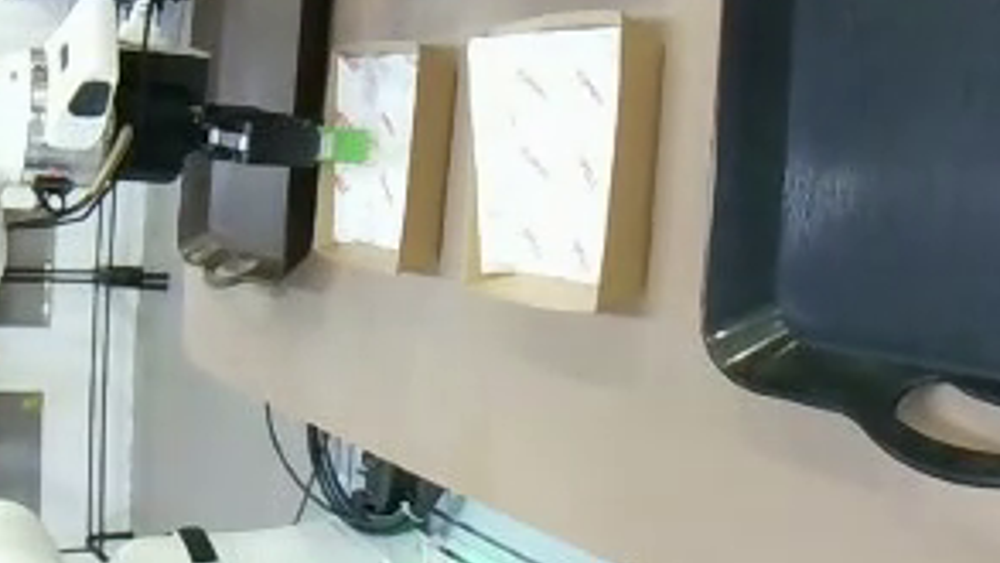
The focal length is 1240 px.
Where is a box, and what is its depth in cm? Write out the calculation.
Location: (558, 199)
Edge pixels: (564, 15), (564, 308)
Span in the image = 308 − 15 = 293 px
Physical span ≈ 15.0 cm
Depth = focal length × physical span / span in the image = 1240 × 15.0 / 293 = 63.5 cm
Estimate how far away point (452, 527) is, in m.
1.036
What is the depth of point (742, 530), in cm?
53.5
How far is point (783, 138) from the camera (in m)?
0.508
